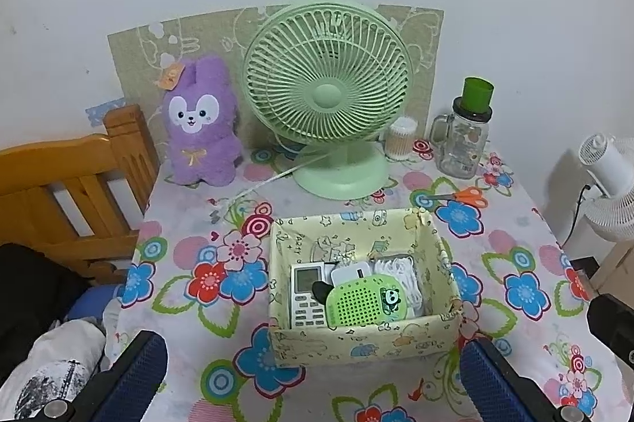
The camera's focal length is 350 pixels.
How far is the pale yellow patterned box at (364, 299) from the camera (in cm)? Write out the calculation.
Actual size ≈ 17.3 cm
Edge pixels: (357, 213), (369, 360)
Size in the image = sqrt((369 - 357)^2 + (360 - 213)^2) = 147 px
Depth = focal length * actual size / size in the image = 350 * 17.3 / 147 = 41.2 cm
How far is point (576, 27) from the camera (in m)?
0.508
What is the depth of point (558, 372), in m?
0.358
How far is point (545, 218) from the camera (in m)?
0.967
